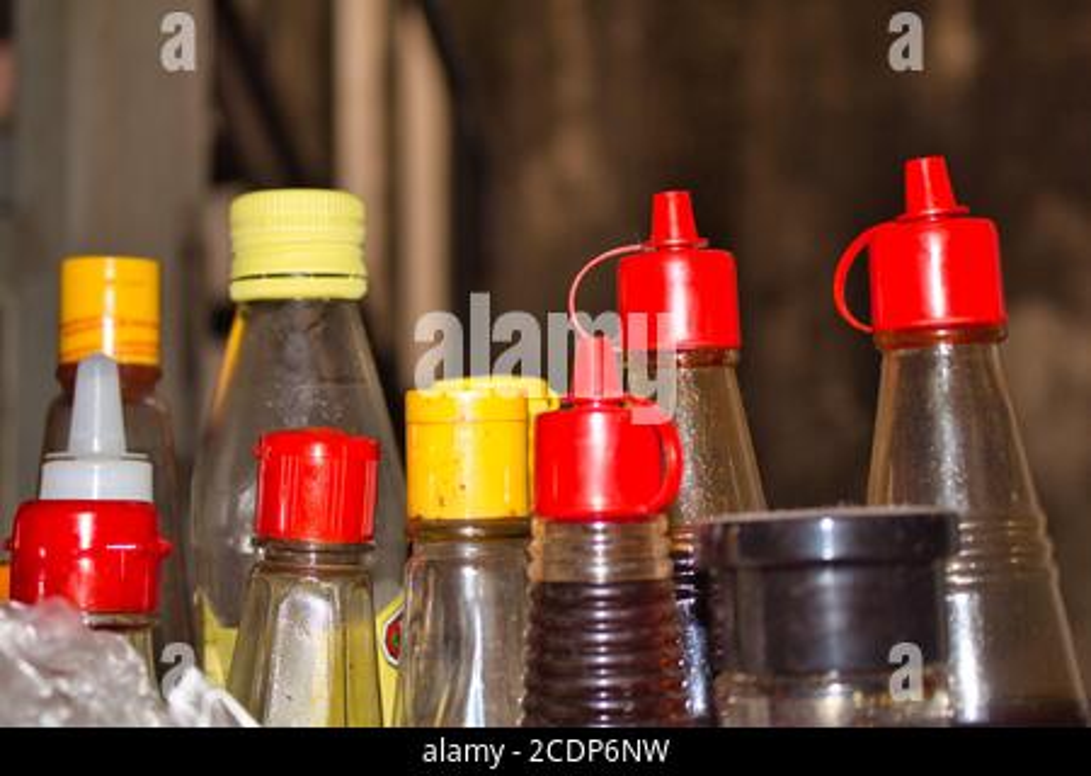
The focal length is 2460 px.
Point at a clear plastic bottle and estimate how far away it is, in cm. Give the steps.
Pixel: (697, 401)
Opposite edges: (672, 192), (711, 721)
Span in pixels = sqrt((711 - 672)^2 + (721 - 192)^2) = 530 px
Physical span: about 14.7 cm
Distance = focal length * physical span / span in pixels = 2460 * 14.7 / 530 = 68.2 cm
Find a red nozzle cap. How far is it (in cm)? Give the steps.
Pixel: (604, 449)
Opposite edges: (587, 338), (614, 517)
Span in pixels = sqrt((614 - 587)^2 + (517 - 338)^2) = 181 px
Physical span: about 4.5 cm
Distance = focal length * physical span / span in pixels = 2460 * 4.5 / 181 = 61.2 cm
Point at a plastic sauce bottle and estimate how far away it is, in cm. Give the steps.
Pixel: (966, 449)
Opposite edges: (907, 163), (1024, 721)
Span in pixels = sqrt((1024 - 907)^2 + (721 - 163)^2) = 570 px
Physical span: about 15.1 cm
Distance = focal length * physical span / span in pixels = 2460 * 15.1 / 570 = 65.2 cm
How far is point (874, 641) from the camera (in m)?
0.576
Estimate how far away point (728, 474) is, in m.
0.691
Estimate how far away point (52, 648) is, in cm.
61.0
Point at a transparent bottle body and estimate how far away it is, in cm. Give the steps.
Pixel: (270, 398)
Opposite edges: (216, 680), (328, 301)
Span in pixels = sqrt((328 - 216)^2 + (680 - 301)^2) = 395 px
Physical span: about 12.1 cm
Distance = focal length * physical span / span in pixels = 2460 * 12.1 / 395 = 75.4 cm
